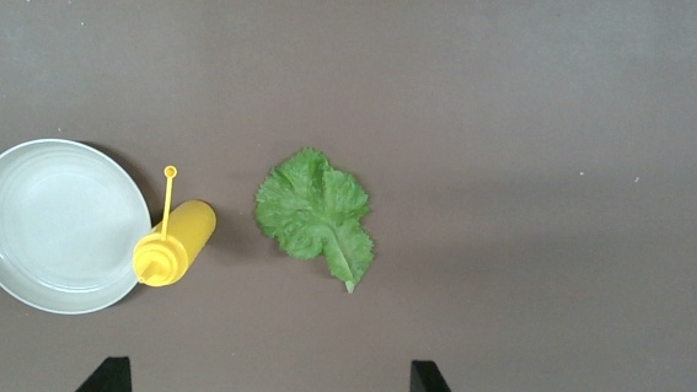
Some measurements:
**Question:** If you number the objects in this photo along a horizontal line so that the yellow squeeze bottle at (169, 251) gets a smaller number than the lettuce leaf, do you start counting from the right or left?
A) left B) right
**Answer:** A) left

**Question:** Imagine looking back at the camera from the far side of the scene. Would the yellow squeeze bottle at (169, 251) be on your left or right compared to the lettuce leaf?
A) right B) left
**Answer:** A) right

